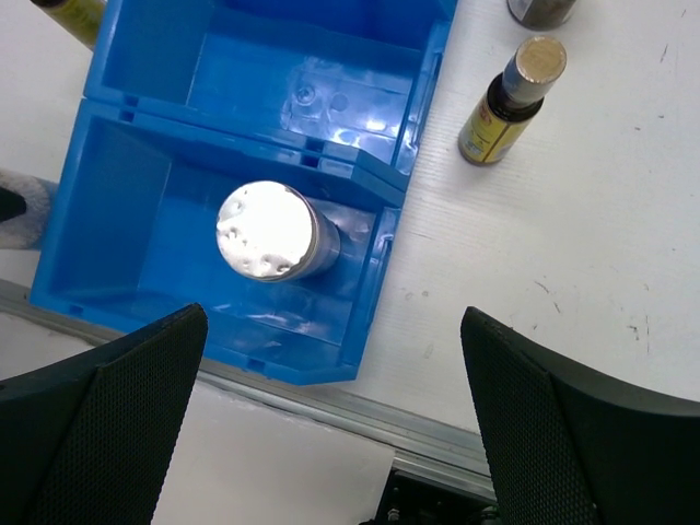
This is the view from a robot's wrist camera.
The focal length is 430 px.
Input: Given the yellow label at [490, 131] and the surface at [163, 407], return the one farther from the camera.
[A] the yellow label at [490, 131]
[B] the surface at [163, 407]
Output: A
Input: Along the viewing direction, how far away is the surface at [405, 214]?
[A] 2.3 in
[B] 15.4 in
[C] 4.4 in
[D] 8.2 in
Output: B
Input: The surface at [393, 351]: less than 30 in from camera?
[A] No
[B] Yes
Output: B
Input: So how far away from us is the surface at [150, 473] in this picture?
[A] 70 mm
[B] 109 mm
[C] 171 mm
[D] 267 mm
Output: B
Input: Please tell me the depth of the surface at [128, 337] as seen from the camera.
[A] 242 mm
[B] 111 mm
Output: B
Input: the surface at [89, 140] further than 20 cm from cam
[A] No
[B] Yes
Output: B
